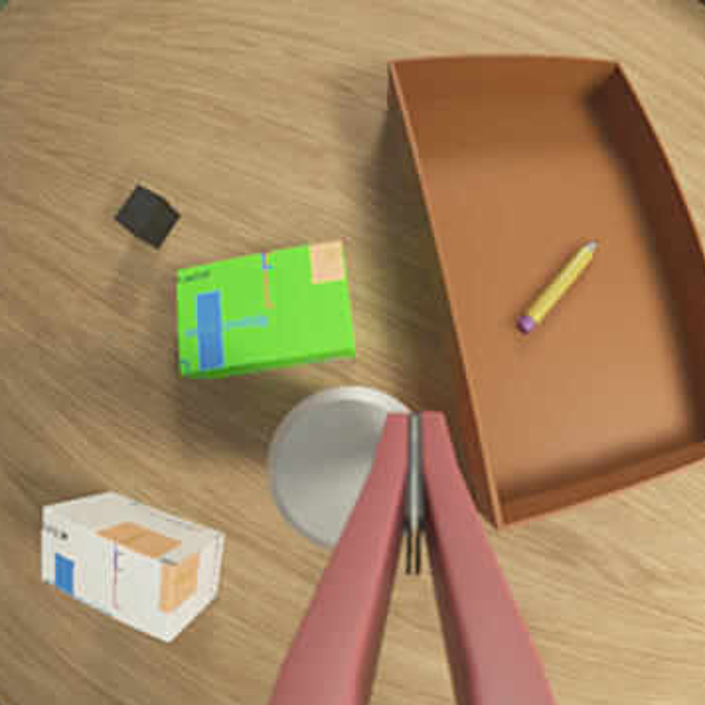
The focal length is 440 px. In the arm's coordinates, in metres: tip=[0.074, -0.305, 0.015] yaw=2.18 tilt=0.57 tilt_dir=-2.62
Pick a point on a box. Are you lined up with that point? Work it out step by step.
Box: at (265, 313)
Spot straight below the gripper: (411, 439)
Gap right in the image ~ -0.077 m
Gap up in the image ~ 0.064 m
Image right, in the arm's axes = (cos(yaw), sin(yaw)) = (cos(2.18), sin(2.18)) = (-0.572, 0.820)
Image up, in the arm's axes = (-sin(yaw), cos(yaw)) = (-0.820, -0.572)
Move = gap right * image right + gap up * image up = -0.077 * (-0.572, 0.820) + 0.064 * (-0.820, -0.572) = (-0.008, -0.100) m
New position = tip + move = (0.074, -0.305) + (-0.008, -0.100) = (0.066, -0.405) m
Length of the move = sqrt((-0.008)**2 + (-0.100)**2) = 0.100 m
Lined up (within 0.02 m)? 0.100 >= 0.02, so no
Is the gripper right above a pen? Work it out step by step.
Pen: at (555, 289)
Spot straight below the gripper: (411, 439)
Gap right in the image ~ 0.097 m
Gap up in the image ~ 0.090 m
Image right, in the arm's axes = (cos(yaw), sin(yaw)) = (cos(2.18), sin(2.18)) = (-0.572, 0.820)
Image up, in the arm's axes = (-sin(yaw), cos(yaw)) = (-0.820, -0.572)
Move = gap right * image right + gap up * image up = 0.097 * (-0.572, 0.820) + 0.090 * (-0.820, -0.572) = (-0.129, 0.028) m
New position = tip + move = (0.074, -0.305) + (-0.129, 0.028) = (-0.055, -0.277) m
Length of the move = sqrt((-0.129)**2 + 0.028**2) = 0.132 m
Lined up (within 0.02 m)? 0.132 >= 0.02, so no
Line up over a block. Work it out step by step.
Block: at (147, 216)
Spot straight below the gripper: (411, 439)
Gap right in the image ~ -0.172 m
Gap up in the image ~ 0.133 m
Image right, in the arm's axes = (cos(yaw), sin(yaw)) = (cos(2.18), sin(2.18)) = (-0.572, 0.820)
Image up, in the arm's axes = (-sin(yaw), cos(yaw)) = (-0.820, -0.572)
Move = gap right * image right + gap up * image up = -0.172 * (-0.572, 0.820) + 0.133 * (-0.820, -0.572) = (-0.011, -0.217) m
New position = tip + move = (0.074, -0.305) + (-0.011, -0.217) = (0.063, -0.522) m
Length of the move = sqrt((-0.011)**2 + (-0.217)**2) = 0.217 m
Lined up before moving (within 0.02 m)? 0.217 >= 0.02, so no
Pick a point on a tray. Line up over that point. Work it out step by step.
Tray: at (510, 235)
Spot straight below the gripper: (411, 439)
Gap right in the image ~ 0.071 m
Gap up in the image ~ 0.130 m
Image right, in the arm's axes = (cos(yaw), sin(yaw)) = (cos(2.18), sin(2.18)) = (-0.572, 0.820)
Image up, in the arm's axes = (-sin(yaw), cos(yaw)) = (-0.820, -0.572)
Move = gap right * image right + gap up * image up = 0.071 * (-0.572, 0.820) + 0.130 * (-0.820, -0.572) = (-0.147, -0.016) m
New position = tip + move = (0.074, -0.305) + (-0.147, -0.016) = (-0.073, -0.321) m
Length of the move = sqrt((-0.147)**2 + (-0.016)**2) = 0.148 m
Lined up before moving (within 0.02 m)? 0.148 >= 0.02, so no
